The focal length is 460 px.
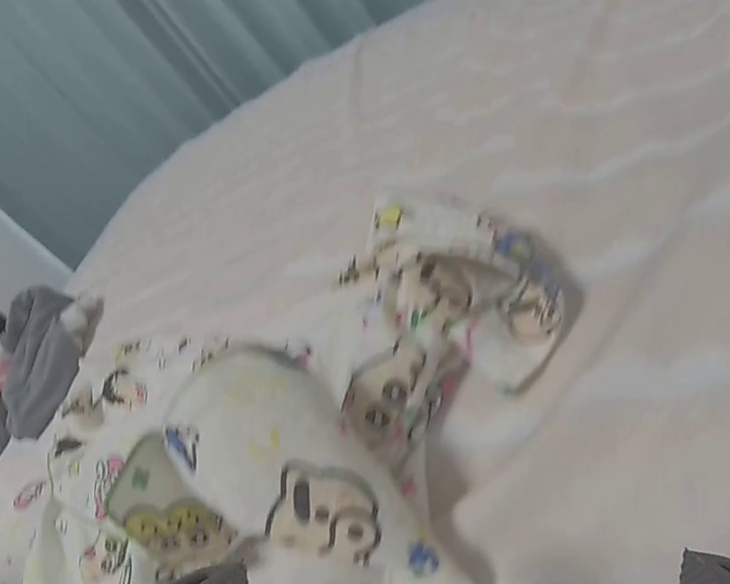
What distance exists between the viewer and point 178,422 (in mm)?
159

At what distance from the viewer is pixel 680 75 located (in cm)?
25.4

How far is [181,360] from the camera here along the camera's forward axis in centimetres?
35.4

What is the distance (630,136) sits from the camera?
0.787 ft

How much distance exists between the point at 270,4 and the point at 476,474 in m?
1.55

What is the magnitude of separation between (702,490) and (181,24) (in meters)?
1.78

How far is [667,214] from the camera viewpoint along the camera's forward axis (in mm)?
185

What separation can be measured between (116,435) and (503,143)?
37.6 centimetres

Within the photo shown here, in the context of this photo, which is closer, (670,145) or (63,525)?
(670,145)

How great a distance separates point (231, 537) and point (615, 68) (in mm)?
394

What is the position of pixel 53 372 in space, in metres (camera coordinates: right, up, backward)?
(-0.434, -0.100, -0.583)

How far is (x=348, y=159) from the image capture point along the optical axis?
473mm

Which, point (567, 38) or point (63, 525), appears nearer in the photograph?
point (63, 525)

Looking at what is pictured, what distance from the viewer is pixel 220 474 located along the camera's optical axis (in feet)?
0.49

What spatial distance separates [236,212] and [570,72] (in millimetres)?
419

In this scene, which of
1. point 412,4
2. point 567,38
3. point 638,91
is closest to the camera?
point 638,91

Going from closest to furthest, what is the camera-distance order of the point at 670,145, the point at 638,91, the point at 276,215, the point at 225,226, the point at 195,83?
the point at 670,145, the point at 638,91, the point at 276,215, the point at 225,226, the point at 195,83

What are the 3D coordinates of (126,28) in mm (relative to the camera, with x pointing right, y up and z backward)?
(-857, 915, -1454)

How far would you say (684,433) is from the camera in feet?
0.40

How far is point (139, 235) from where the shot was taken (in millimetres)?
938

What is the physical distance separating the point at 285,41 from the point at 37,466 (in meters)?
1.37

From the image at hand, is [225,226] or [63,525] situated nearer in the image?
[63,525]

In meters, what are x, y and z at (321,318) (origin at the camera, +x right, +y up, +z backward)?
(-0.024, -0.014, -0.252)
